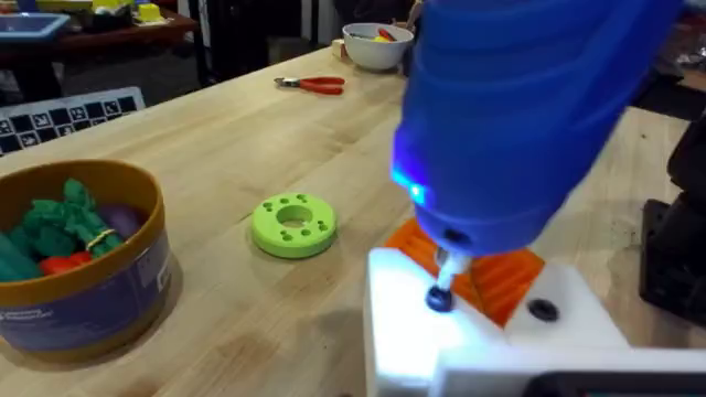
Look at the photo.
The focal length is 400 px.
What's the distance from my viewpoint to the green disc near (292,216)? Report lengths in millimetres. ~433 mm
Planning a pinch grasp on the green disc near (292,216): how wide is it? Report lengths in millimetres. ~82 mm
